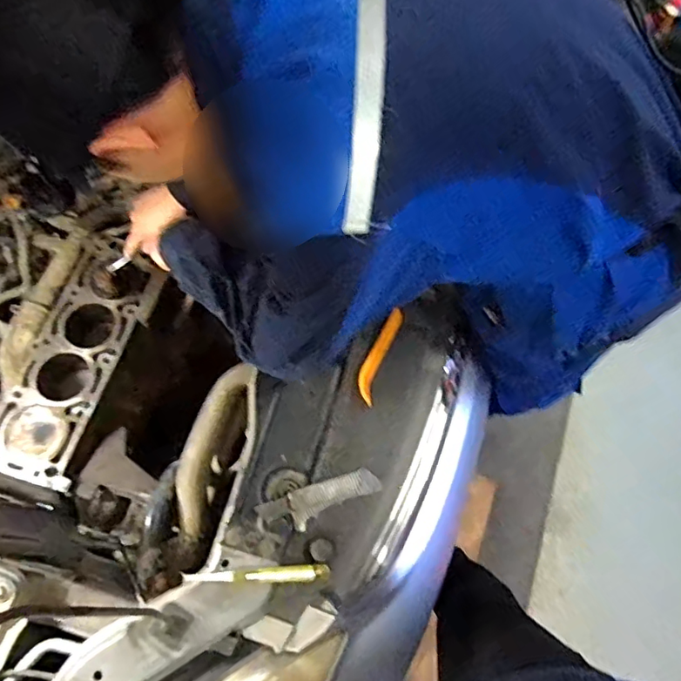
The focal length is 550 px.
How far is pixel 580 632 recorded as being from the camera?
1339 mm

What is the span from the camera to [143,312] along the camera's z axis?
932 mm

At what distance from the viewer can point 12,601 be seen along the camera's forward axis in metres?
0.728

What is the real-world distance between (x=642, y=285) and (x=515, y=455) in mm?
978

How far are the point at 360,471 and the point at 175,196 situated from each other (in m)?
0.502

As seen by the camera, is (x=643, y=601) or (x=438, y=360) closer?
(x=438, y=360)

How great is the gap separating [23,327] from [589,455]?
1.370 m

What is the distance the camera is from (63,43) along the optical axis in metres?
0.448

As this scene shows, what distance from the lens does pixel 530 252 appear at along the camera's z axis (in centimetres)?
54.3

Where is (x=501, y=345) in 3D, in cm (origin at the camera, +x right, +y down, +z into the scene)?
(21.0, 0.6, 71.2)

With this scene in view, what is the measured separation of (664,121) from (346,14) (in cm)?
33.4

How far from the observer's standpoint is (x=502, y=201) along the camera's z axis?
1.564 feet

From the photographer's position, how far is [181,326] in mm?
1073

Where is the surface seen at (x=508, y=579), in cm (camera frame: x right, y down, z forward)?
(42.8, 61.0, 139.4)

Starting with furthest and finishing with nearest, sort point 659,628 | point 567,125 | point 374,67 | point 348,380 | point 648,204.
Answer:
1. point 659,628
2. point 348,380
3. point 648,204
4. point 567,125
5. point 374,67

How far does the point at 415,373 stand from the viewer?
0.761 meters

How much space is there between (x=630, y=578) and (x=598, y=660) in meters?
0.208

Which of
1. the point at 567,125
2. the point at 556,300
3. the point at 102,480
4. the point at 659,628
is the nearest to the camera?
the point at 567,125

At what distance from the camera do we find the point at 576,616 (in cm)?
135.8

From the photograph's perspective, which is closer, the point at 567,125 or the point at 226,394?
the point at 567,125

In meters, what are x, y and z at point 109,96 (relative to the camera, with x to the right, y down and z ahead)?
(-0.200, -0.211, 0.472)

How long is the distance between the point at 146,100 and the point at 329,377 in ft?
1.265

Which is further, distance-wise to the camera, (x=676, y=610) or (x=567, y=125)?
(x=676, y=610)
